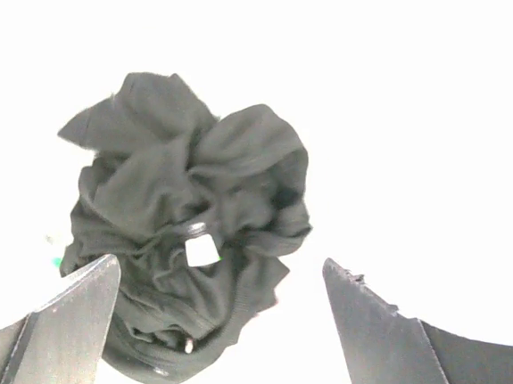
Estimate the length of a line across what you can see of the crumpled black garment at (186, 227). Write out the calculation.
True span ~ 17.4 cm
Edge pixels: (81, 172), (282, 278)
Apparent span = sqrt((282 - 81)**2 + (278 - 172)**2) = 227 px
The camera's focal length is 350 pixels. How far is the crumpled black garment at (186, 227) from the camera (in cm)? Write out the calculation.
Depth = focal length * true span / apparent span = 350 * 17.4 / 227 = 26.8 cm
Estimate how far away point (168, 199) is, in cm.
24.8
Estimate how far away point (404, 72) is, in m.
0.404
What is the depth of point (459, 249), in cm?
41.5
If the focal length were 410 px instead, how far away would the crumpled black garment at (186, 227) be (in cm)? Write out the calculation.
Depth = focal length * true span / apparent span = 410 * 17.4 / 227 = 31.4 cm
